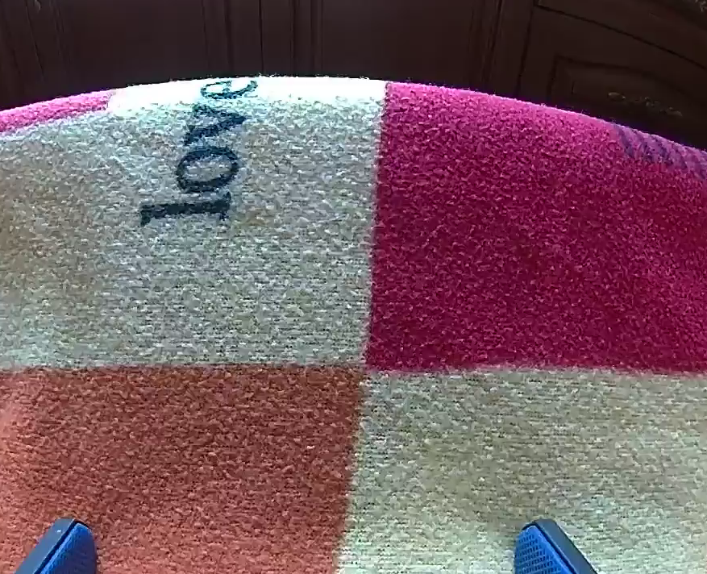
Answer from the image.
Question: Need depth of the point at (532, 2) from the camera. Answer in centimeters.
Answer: That's 63.6cm.

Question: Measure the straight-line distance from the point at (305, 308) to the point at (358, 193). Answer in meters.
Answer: Around 0.034m, point to point.

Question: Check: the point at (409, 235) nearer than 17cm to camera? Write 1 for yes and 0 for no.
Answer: 1

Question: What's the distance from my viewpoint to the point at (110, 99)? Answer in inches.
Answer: Maybe 5.5in.

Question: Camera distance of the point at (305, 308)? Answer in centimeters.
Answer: 12.1cm.

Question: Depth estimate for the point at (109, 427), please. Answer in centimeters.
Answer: 10.6cm.

